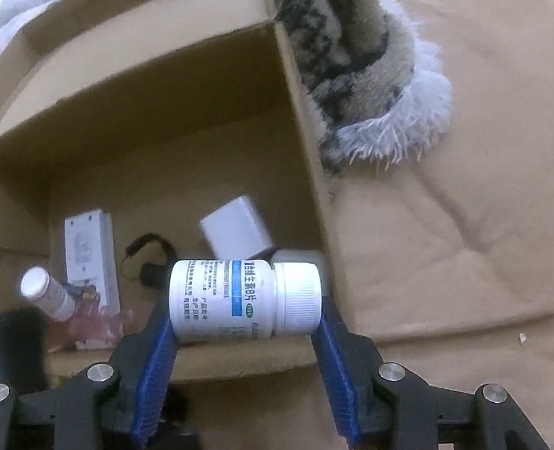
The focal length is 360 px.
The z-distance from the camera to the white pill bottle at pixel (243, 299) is 101 millimeters.
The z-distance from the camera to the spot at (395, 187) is 273 millimeters.
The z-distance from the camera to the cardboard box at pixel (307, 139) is 167 millimeters.
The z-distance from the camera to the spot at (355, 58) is 304 millimeters.
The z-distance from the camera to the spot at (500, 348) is 192 millimeters.
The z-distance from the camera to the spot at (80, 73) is 220 millimeters.
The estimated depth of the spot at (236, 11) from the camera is 199 millimeters.
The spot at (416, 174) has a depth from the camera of 272 millimeters.
